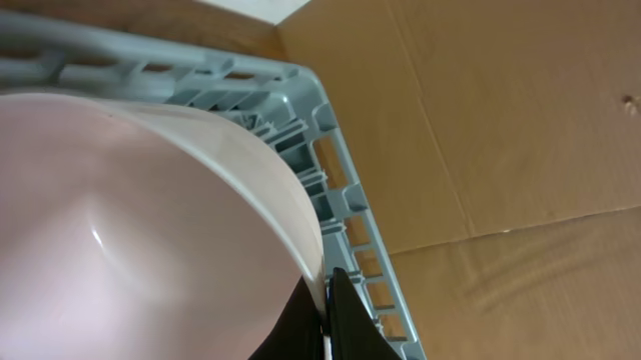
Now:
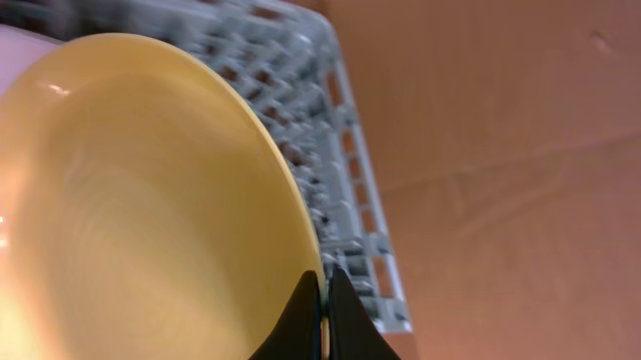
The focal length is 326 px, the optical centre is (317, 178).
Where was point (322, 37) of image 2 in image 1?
[311, 98]
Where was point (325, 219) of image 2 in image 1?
hidden
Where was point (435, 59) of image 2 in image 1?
[435, 114]
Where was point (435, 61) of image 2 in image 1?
[435, 116]
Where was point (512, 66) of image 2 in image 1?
[529, 126]
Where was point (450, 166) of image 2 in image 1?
[461, 234]
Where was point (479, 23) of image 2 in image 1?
[487, 76]
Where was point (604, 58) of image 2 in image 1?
[633, 123]
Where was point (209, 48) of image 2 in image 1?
hidden
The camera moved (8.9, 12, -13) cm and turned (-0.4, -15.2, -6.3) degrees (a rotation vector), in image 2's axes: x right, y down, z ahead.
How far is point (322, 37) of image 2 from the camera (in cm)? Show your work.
In image 1: (311, 98)
Lens distortion: small
Corrected for the turn = (311, 98) rotated by (0.4, 15.2, 6.3) degrees = (409, 97)
Shift in x = 409 − 322 = 87 px
Pixels from centre = 409 − 317 = 92 px
Depth = (focal length × move right − pixels from centre × move ahead) ÷ shift = (326 × 8.9 − 92 × (-13)) ÷ 87 = (2901.4 − (-1196)) ÷ 87 = 4097.4 ÷ 87 = 47.1 cm
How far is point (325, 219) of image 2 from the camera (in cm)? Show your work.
In image 1: hidden, so can't triangulate
Estimated depth ≈ 48.4 cm
